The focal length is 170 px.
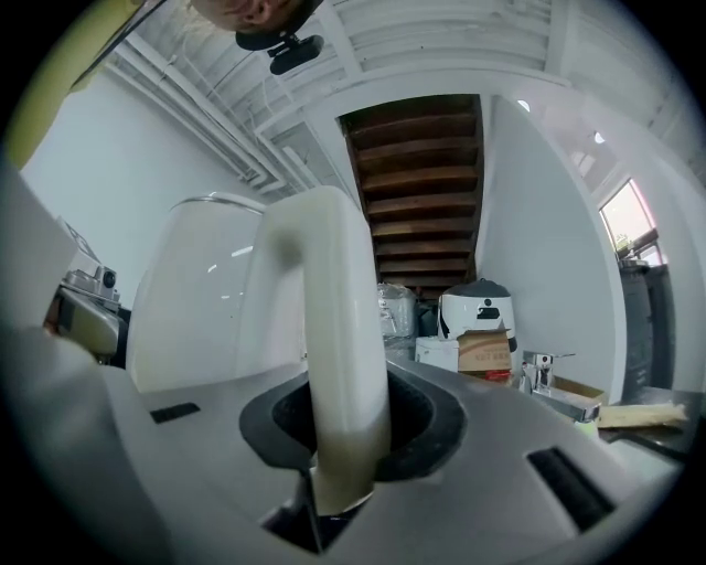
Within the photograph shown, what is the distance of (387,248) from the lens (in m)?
2.180

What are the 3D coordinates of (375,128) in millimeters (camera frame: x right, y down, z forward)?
(191, -1407, 1260)

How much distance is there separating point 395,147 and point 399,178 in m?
0.315

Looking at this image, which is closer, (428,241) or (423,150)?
(423,150)

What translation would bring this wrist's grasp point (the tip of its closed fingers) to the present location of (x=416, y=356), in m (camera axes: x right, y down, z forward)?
(0.406, 0.465, 0.888)

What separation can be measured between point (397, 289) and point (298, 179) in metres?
1.845

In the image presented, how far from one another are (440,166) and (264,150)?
1.972 metres

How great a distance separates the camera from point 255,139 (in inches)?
55.02

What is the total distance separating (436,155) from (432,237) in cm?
95.7

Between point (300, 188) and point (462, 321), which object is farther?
point (300, 188)

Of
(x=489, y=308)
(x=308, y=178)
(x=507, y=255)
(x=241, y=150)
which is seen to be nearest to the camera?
(x=489, y=308)

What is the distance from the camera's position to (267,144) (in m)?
1.379

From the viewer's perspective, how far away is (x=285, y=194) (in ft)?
7.688

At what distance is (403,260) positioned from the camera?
2.297 metres

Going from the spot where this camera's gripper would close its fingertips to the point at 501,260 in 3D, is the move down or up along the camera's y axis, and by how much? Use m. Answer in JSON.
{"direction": "up", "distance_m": 0.216}

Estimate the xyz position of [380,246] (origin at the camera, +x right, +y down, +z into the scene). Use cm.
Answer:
(33.5, -42.1, 222.5)

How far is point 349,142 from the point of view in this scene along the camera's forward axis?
1.391 metres

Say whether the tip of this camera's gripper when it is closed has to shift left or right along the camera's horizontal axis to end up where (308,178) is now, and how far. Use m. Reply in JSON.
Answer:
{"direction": "left", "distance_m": 0.596}

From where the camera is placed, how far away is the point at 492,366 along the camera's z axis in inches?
27.29

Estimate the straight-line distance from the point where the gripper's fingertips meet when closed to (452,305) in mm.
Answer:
1315

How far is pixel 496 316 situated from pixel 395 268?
1.492 meters

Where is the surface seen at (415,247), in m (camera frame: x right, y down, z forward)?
(0.765, -0.382, 2.043)

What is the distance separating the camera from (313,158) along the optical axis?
5.955ft

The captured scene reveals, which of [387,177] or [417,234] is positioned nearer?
[387,177]

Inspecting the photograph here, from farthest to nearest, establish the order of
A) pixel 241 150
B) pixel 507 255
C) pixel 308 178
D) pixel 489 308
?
1. pixel 308 178
2. pixel 241 150
3. pixel 507 255
4. pixel 489 308

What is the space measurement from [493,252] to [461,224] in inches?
18.47

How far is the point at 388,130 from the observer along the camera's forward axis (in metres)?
1.267
